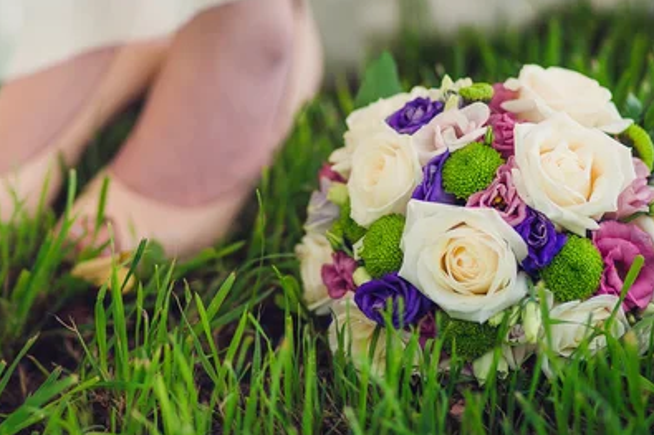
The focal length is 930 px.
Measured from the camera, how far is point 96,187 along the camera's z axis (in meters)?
1.06

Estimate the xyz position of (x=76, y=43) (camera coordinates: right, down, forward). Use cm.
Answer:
(-28, -19, 101)

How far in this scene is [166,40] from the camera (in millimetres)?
1159

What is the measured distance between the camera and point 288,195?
1033mm

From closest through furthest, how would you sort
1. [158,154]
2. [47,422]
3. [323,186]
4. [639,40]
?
[47,422] → [323,186] → [158,154] → [639,40]

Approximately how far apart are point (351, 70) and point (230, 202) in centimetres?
53

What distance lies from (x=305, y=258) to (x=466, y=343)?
7.4 inches

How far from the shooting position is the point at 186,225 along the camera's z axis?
1.03 meters

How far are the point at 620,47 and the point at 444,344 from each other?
30.5 inches

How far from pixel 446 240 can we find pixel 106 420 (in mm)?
317

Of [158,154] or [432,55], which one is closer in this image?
[158,154]

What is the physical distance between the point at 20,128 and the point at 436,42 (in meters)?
0.67

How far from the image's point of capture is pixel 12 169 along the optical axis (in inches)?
42.7

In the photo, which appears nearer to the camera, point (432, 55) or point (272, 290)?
point (272, 290)

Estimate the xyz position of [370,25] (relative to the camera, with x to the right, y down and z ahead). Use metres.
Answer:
(0.07, -0.31, 1.52)

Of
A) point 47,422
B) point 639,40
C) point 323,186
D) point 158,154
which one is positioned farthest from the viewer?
point 639,40

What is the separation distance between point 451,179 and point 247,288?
284 mm

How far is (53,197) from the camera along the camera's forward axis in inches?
43.0

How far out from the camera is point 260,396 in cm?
77

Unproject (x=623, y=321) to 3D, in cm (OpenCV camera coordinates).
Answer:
(24, 8, 76)

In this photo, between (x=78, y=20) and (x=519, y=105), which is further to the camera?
(x=78, y=20)

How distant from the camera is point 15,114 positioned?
1.10m

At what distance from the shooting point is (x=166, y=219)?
103 centimetres
